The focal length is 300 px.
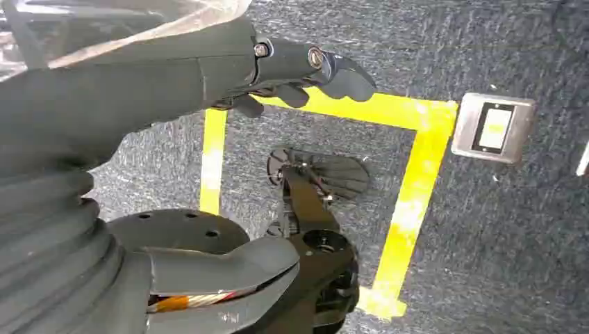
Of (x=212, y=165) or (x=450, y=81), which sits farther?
(x=212, y=165)

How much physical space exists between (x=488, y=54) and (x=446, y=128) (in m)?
0.152

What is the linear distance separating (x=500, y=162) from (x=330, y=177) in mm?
344

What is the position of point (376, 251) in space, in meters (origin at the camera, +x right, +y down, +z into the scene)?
(0.181, 0.196, 0.706)

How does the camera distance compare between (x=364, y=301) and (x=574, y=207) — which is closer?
(x=574, y=207)

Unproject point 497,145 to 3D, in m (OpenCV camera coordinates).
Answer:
(0.386, -0.046, 0.574)

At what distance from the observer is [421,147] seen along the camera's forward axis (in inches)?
24.46

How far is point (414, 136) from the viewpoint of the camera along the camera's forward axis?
621 millimetres

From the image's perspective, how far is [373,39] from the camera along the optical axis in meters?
0.605

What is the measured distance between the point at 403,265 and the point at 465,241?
0.143 metres

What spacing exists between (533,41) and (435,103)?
7.42 inches

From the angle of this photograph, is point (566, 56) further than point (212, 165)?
No

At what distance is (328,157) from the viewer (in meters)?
0.689

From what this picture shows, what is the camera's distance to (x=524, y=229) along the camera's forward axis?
0.598 meters

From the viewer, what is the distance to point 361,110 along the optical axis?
64.3 centimetres

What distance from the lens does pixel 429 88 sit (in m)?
0.593

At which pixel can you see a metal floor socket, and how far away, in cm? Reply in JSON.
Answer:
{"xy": [494, 128], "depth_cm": 57.0}

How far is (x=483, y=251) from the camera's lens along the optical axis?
631mm
